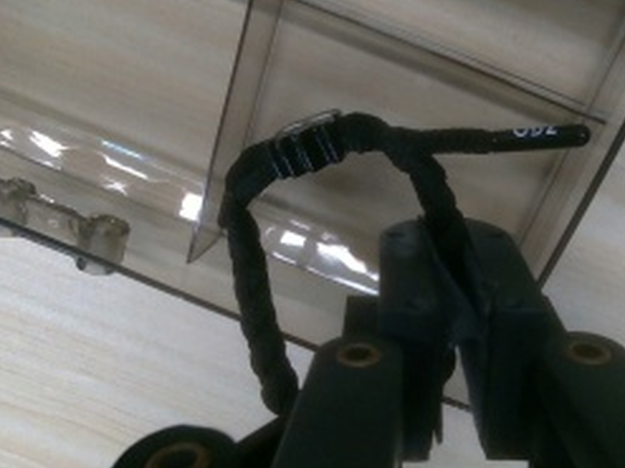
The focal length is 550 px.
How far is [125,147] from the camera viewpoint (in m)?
0.15

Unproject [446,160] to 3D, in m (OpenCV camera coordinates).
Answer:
(0.032, -0.018, 0.129)

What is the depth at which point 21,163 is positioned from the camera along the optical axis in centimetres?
15.6

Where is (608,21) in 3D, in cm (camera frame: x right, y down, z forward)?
(6.4, -4.6, 11.0)

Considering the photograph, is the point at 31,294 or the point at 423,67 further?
the point at 31,294

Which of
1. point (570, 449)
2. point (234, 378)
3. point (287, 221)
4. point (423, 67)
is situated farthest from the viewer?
point (234, 378)

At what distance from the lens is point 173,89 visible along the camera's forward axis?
139 millimetres

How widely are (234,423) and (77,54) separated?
111mm

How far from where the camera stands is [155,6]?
0.13 meters

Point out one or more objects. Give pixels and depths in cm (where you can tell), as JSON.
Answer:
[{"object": "black braided cord", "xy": [249, 266]}, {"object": "small clip", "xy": [304, 145], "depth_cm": 9.6}]

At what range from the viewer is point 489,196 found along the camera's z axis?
5.08 inches

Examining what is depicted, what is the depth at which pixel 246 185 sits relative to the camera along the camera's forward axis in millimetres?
101

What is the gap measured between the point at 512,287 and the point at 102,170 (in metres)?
0.11

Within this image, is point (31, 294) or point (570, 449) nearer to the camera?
point (570, 449)

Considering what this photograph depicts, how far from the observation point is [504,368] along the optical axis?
7.5 centimetres

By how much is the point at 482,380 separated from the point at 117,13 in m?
0.12

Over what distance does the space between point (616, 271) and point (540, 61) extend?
5.5 cm

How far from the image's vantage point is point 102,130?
14.7 centimetres
